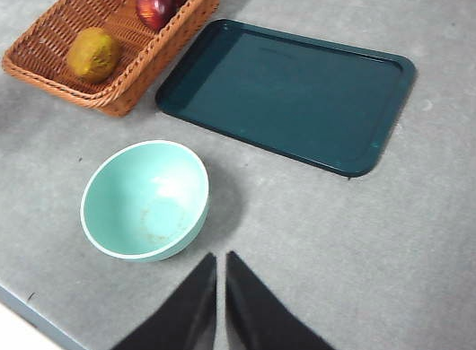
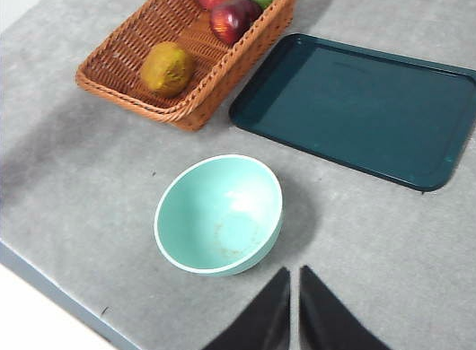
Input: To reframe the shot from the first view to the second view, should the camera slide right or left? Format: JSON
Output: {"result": "left"}
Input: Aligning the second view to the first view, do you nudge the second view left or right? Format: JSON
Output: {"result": "left"}
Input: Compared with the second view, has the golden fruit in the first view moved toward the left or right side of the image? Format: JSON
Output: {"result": "left"}
